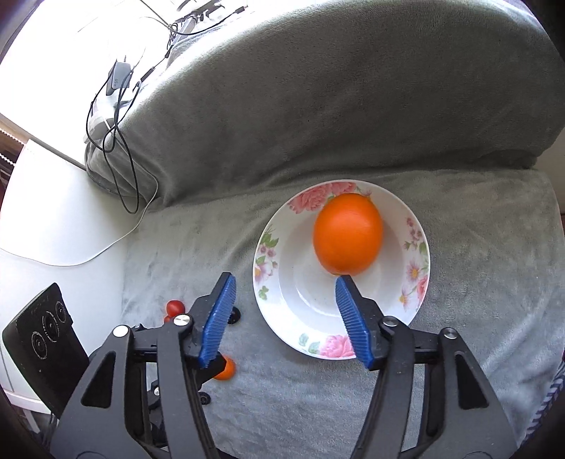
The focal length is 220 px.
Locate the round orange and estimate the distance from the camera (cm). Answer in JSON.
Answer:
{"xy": [348, 234], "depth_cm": 17.1}

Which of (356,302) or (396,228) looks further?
(396,228)

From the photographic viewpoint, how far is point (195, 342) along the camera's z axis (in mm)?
66

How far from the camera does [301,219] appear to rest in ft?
0.788

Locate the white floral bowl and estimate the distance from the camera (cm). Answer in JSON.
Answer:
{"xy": [282, 300], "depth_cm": 22.2}

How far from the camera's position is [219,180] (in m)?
0.350

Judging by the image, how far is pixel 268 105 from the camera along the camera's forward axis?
7.29 inches

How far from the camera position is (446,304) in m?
0.157

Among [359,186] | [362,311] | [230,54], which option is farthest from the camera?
[359,186]

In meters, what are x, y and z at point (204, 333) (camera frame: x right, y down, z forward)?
(-0.030, 0.041, 0.071)

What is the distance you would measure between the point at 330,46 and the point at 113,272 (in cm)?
60.0

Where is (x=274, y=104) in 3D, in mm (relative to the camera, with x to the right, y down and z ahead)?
(-9, -112, 184)

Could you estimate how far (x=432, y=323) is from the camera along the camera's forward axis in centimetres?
15.7

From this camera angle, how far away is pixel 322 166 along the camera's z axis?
0.872 feet

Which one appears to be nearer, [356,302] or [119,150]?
[356,302]

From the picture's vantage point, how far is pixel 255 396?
0.205 meters

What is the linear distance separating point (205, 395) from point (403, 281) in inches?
11.83

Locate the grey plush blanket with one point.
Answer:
(476, 282)

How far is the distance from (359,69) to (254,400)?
36.1cm

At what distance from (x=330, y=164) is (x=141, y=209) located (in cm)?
49.5
